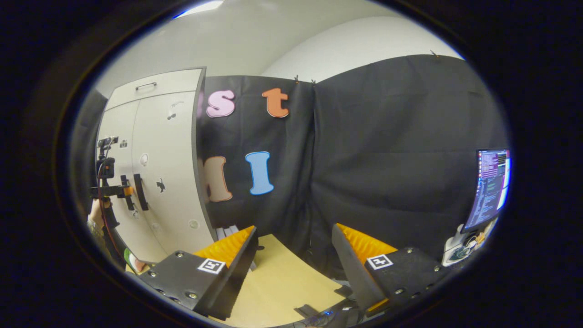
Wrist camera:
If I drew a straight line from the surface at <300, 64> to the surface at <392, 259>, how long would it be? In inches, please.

87.7

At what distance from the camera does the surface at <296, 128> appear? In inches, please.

40.5

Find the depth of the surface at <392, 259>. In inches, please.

2.4

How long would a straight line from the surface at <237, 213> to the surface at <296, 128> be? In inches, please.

31.0

